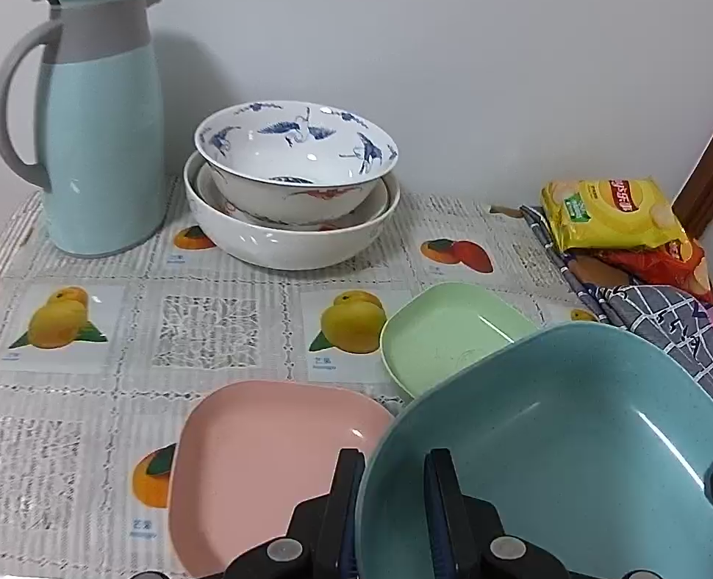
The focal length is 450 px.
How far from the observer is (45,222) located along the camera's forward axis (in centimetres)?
38.4

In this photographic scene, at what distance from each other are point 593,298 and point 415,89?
1.011ft

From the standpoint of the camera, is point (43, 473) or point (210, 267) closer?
point (43, 473)

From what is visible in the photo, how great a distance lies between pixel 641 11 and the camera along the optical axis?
413mm

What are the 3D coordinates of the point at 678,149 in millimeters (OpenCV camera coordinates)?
(513, -250, 576)

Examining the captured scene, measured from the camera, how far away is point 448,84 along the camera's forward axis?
18.62 inches

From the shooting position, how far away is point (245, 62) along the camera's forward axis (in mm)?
416

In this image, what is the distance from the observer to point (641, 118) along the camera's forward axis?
20.95 inches

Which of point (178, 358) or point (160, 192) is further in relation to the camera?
point (160, 192)

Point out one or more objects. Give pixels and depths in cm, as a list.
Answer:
- jug [95, 132]: 29.8 cm
- worktop [106, 353]: 29.5 cm
- blue plate [562, 448]: 13.5 cm
- pink plate [268, 463]: 25.9 cm

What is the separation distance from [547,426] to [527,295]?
0.331m

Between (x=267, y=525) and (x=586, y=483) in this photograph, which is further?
(x=267, y=525)

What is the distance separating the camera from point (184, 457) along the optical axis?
0.775ft

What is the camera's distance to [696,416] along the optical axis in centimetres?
12.5

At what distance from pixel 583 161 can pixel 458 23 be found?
281 millimetres

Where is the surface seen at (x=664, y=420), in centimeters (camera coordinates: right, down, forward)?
(11.4, 4.6, 13.4)

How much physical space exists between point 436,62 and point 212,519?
1.568ft

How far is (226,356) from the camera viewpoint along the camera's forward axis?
312 mm
